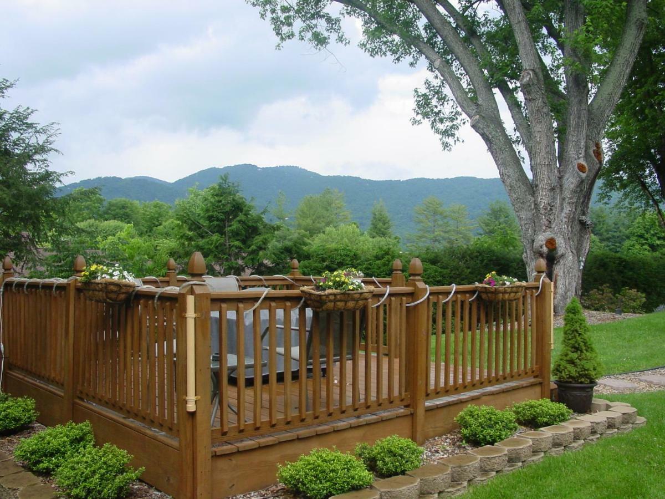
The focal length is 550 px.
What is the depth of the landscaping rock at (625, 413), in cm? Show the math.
Opposite edges: (609, 410), (637, 410)
Physical span ≈ 25.6 cm
Span in the image = 637 − 609 = 28 px
Depth = focal length × physical span / span in the image = 550 × 25.6 / 28 = 502.9 cm
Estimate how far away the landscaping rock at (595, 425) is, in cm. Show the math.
Opposite edges: (576, 418), (607, 422)
Physical span ≈ 27.4 cm
Span in the image = √((607 − 576)² + (422 − 418)²) = 31 px
Depth = focal length × physical span / span in the image = 550 × 27.4 / 31 = 486.1 cm
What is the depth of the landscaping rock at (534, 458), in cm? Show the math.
Opposite edges: (522, 466), (545, 453)
Physical span ≈ 20.2 cm
Span in the image = √((545 − 522)² + (466 − 453)²) = 26 px
Depth = focal length × physical span / span in the image = 550 × 20.2 / 26 = 427.3 cm
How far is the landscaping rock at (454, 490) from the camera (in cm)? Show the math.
Opposite edges: (438, 495), (467, 486)
Physical span ≈ 19.7 cm
Span in the image = √((467 − 438)² + (495 − 486)²) = 30 px
Depth = focal length × physical span / span in the image = 550 × 19.7 / 30 = 361.2 cm
